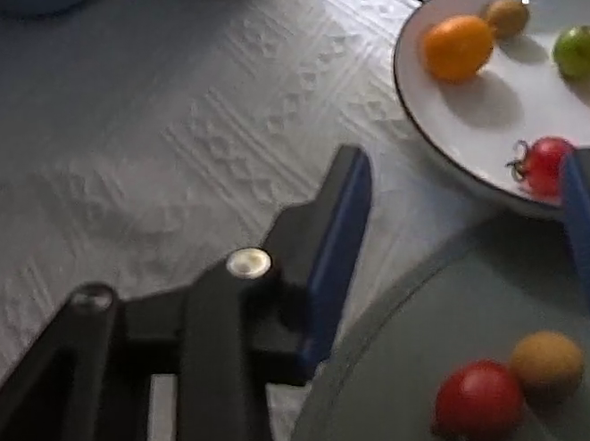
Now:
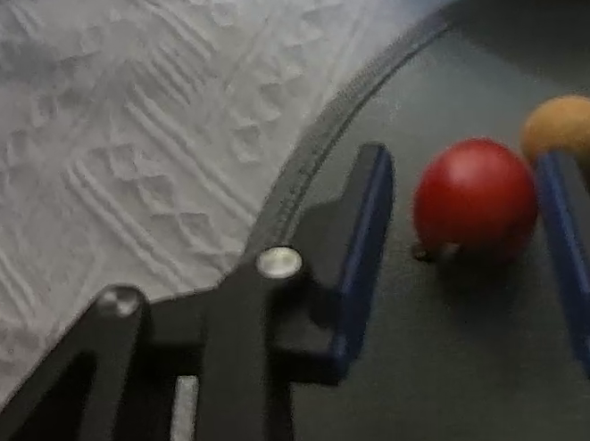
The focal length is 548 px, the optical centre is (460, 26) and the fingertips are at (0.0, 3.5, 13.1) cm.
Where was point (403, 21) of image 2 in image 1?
[433, 240]
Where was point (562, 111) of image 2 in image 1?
[541, 348]
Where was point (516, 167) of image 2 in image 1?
[510, 385]
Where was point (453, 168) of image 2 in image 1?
[465, 381]
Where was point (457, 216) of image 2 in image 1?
[466, 418]
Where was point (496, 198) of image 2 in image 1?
[495, 406]
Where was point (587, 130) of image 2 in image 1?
[557, 366]
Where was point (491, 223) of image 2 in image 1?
[491, 424]
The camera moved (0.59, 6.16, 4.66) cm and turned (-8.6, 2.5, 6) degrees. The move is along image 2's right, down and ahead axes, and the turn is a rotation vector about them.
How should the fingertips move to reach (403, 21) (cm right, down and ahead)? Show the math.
In image 1: (433, 240)
Lens distortion: too large to triangulate
Estimated depth ≈ 19.0 cm
Right of the camera = (x - centre x) × depth / focal length = (403 - 460) × 19.0 / 548 = -2.0 cm
Down from the camera = (y - centre y) × depth / focal length = (21 - 26) × 19.0 / 548 = -0.2 cm
From the fingertips = (right, down, depth) - fingertips = (-2.0, -0.2, 19.0) - (0.0, 3.5, 13.1) = (-2.0, -3.7, 5.9) cm
Would closing now pinch that exact spot? no
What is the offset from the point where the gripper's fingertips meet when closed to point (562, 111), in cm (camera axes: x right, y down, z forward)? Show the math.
In image 1: (541, 348)
Lens distortion: too large to triangulate
Estimated depth ≈ 14.1 cm
Right of the camera = (x - centre x) × depth / focal length = (562 - 460) × 14.1 / 548 = 2.6 cm
Down from the camera = (y - centre y) × depth / focal length = (111 - 26) × 14.1 / 548 = 2.2 cm
From the fingertips = (right, down, depth) - fingertips = (2.6, 2.2, 14.1) - (0.0, 3.5, 13.1) = (2.6, -1.3, 1.0) cm
Would closing now pinch that exact spot? maybe
